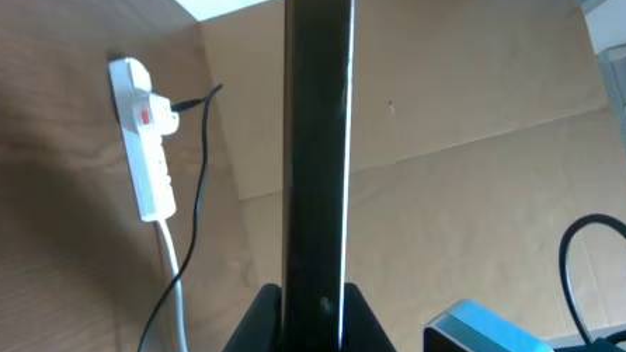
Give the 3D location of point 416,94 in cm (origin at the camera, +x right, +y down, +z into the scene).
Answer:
(20.6, -16.4, 90.8)

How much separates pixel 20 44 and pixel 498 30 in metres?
0.806

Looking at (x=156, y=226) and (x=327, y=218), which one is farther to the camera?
(x=156, y=226)

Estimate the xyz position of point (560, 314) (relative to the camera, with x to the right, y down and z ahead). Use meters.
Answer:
(0.461, 0.258, 0.864)

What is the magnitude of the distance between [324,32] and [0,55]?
419 millimetres

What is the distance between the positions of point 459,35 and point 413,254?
444 millimetres

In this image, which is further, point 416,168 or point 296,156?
point 416,168

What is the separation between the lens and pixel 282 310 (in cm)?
7.6

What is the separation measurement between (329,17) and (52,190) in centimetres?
41.9

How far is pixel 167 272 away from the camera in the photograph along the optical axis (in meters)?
0.594

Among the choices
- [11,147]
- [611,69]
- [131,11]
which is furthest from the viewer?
[611,69]

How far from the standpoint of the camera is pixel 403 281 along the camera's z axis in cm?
92.8

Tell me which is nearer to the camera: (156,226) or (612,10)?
(156,226)

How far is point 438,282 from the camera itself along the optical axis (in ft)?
2.988

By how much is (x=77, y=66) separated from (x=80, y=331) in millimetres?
275

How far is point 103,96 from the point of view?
0.530m

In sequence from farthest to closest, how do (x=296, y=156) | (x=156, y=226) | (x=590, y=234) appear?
(x=590, y=234), (x=156, y=226), (x=296, y=156)

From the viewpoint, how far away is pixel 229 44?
99.2 cm

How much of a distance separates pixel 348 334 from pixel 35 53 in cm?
46.4

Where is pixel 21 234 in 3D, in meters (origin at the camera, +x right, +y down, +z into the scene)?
(-0.232, 0.047, 0.362)

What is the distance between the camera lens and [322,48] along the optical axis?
0.067 meters

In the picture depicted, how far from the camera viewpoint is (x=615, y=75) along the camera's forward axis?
2.713 meters

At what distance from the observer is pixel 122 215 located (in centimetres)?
51.5
